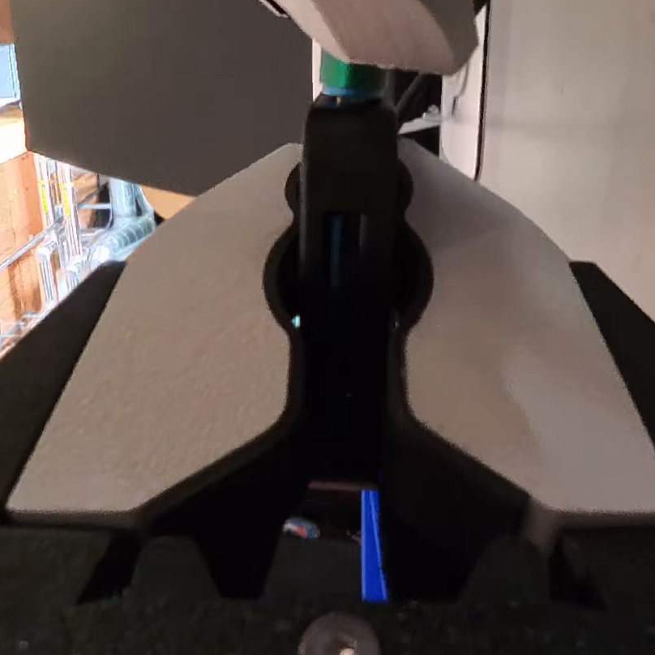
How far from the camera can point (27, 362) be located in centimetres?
8.2

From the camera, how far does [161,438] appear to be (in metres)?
0.07

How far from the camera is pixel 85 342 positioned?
84 millimetres

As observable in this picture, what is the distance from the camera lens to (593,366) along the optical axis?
0.259 feet

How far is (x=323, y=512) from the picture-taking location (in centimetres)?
157.1

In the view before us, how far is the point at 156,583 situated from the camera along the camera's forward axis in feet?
0.20

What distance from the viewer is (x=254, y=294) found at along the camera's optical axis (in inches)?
3.52

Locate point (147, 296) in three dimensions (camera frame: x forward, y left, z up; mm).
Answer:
(90, 24, 5)

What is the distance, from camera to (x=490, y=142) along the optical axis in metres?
0.48

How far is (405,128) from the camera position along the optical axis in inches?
23.15
